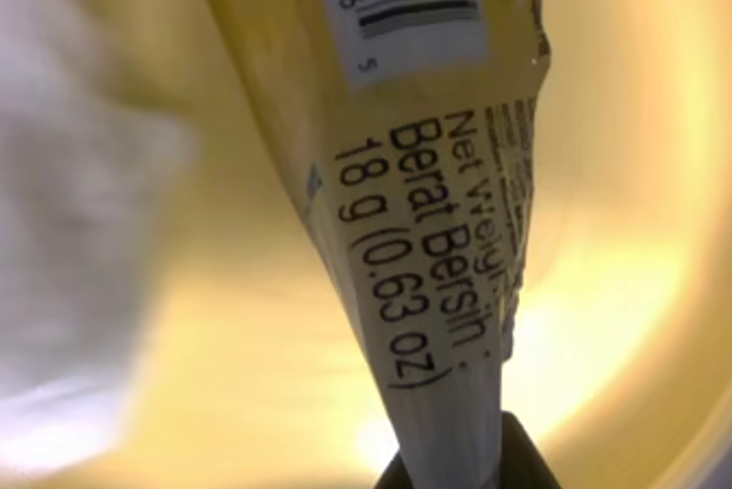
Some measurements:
Operator: Give the horizontal offset in the image from the fingertips to the yellow plate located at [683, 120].
Options: 44 millimeters to the left | 44 millimeters to the right
Robot: 44 millimeters to the right
Operator: Depth of the yellow plate from the viewer?
Options: 259 millimeters | 135 millimeters
Robot: 135 millimeters
Operator: What's the tool-frame vertical offset between the gripper's line and the yellow plate?
Options: 26 millimeters up | 26 millimeters down
Robot: 26 millimeters up
